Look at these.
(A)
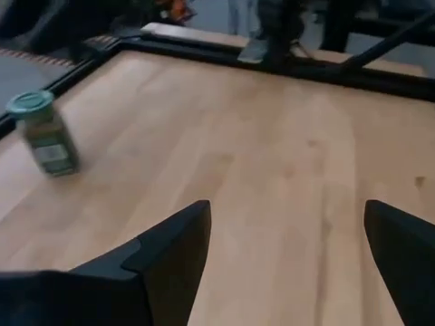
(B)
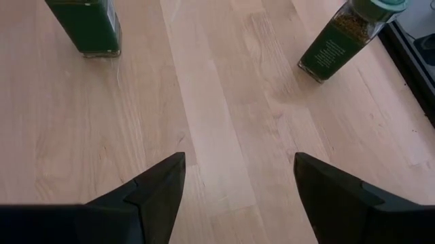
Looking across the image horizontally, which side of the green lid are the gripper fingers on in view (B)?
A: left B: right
A
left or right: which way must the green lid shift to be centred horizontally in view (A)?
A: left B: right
B
